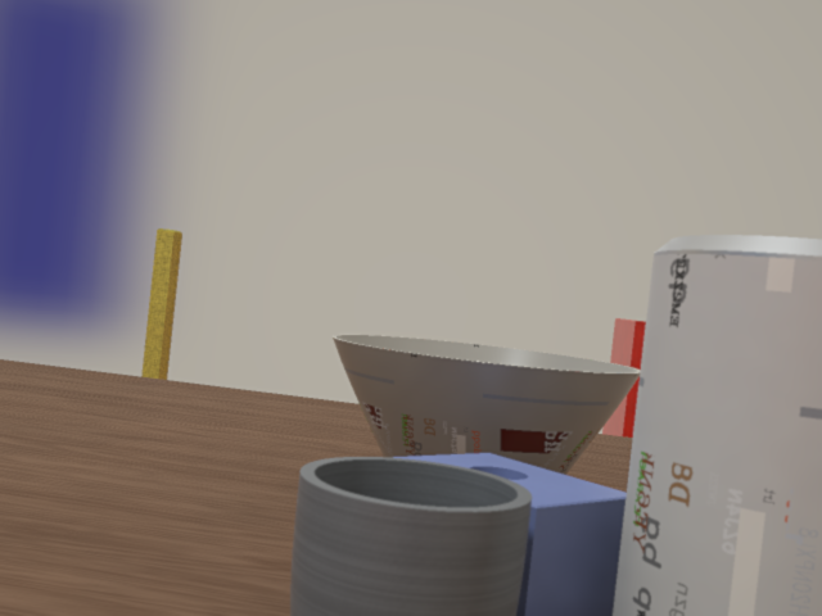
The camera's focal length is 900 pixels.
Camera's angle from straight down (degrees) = 89°
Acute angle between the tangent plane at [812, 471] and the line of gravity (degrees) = 0°
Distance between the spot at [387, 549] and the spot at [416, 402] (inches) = 5.5 inches
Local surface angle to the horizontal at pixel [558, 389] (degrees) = 64°
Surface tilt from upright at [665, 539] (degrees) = 0°
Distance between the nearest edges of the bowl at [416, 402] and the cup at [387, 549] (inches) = 2.9 inches
